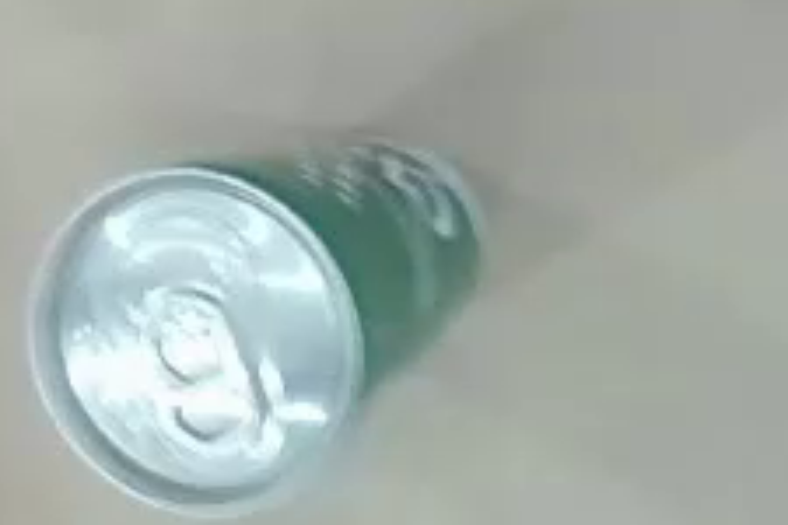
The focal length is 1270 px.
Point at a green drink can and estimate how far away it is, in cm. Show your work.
Position in the image: (225, 302)
Opposite edges: (120, 183), (367, 400)
Size in pixels = √((367 − 120)² + (400 − 183)²) = 329 px
True size ≈ 4.9 cm
Depth = focal length × true size ÷ size in pixels = 1270 × 4.9 ÷ 329 = 18.9 cm
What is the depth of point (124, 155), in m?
0.31
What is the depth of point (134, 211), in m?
0.18
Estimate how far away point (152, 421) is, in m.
0.19
